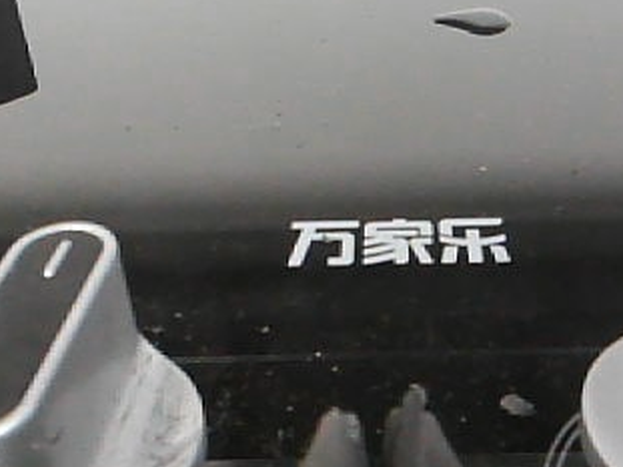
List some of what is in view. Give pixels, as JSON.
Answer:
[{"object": "black glass cooktop", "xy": [337, 25]}, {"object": "water droplet", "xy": [473, 21]}]

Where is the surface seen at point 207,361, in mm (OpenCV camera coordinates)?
(-19, 24, 188)

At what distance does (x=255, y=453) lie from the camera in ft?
0.557

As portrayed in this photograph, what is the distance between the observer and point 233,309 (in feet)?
0.655

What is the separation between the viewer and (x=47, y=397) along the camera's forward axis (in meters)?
0.127

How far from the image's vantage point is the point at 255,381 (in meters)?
0.183

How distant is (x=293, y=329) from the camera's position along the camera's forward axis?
194 mm

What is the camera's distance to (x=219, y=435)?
0.570 feet

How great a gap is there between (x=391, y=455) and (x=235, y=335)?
0.096 meters

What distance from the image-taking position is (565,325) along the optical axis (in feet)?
0.621

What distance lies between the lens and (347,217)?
223 millimetres

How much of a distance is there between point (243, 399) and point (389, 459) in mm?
83

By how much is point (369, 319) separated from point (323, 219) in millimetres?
36

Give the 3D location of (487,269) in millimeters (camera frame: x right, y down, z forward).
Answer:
(37, 8, 205)
